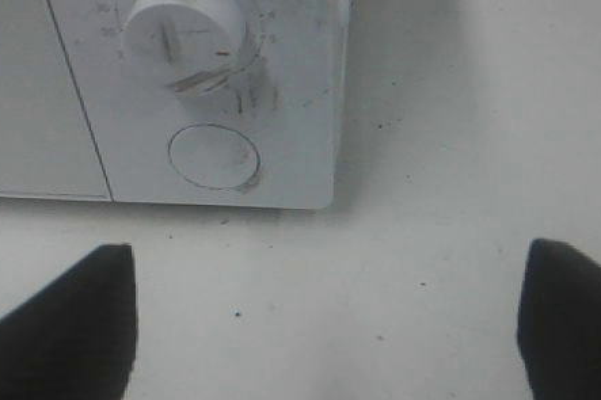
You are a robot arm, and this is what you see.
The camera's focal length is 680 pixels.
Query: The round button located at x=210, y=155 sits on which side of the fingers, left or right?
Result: left
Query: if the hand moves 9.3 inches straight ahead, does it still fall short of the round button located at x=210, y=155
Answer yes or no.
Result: no
